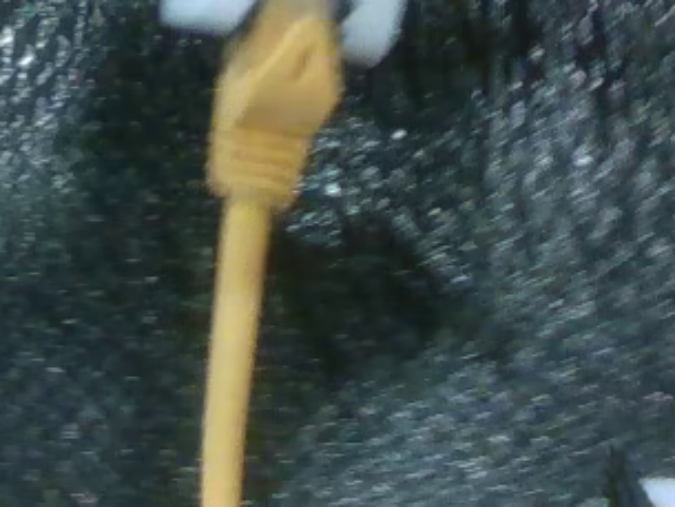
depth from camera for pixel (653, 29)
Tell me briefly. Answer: Looks like 43.5 cm.
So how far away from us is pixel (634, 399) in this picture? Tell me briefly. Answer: Maybe 42.9 cm.
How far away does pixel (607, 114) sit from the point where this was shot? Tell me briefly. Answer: Looks like 43.4 cm.
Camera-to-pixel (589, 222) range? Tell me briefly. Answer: 43.1 cm from the camera.
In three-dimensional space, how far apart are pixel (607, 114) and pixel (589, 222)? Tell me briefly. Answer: Around 3.5 cm.
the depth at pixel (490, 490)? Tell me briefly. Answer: 42.5 cm.
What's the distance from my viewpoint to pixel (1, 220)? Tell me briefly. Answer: Depth: 42.0 cm.
